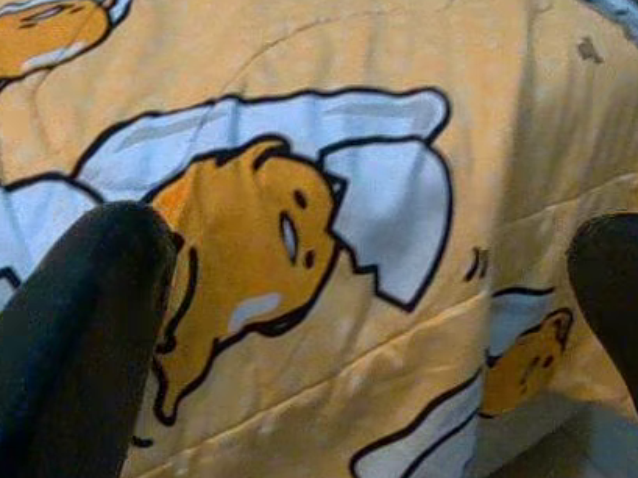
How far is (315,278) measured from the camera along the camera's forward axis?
38.0 centimetres

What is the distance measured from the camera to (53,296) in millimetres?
72

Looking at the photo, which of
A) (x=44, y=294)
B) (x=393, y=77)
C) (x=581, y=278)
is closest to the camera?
(x=44, y=294)

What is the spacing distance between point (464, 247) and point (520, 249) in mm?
84

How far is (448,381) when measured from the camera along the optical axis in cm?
40.3

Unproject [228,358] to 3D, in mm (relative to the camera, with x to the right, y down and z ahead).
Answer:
(-52, 68, 370)

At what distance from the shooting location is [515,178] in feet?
1.398

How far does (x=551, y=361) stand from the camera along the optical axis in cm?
58.2

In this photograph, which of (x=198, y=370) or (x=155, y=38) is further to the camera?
(x=155, y=38)

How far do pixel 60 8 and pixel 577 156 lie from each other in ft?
1.376

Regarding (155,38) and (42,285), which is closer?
(42,285)

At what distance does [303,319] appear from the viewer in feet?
1.241

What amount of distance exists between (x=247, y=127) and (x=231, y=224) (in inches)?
2.54

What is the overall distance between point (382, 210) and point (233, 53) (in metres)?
0.152

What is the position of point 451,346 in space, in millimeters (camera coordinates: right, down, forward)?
(81, 65, 395)

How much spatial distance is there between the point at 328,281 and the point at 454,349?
0.293 ft

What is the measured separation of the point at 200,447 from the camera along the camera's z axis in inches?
14.88

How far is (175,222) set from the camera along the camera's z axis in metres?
0.346

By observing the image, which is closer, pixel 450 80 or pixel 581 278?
pixel 581 278

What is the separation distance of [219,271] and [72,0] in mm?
295

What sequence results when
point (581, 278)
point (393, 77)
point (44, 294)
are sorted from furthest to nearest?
1. point (393, 77)
2. point (581, 278)
3. point (44, 294)

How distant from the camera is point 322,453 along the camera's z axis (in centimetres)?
41.7

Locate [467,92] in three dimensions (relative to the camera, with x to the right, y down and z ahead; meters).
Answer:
(0.101, -0.099, 0.423)
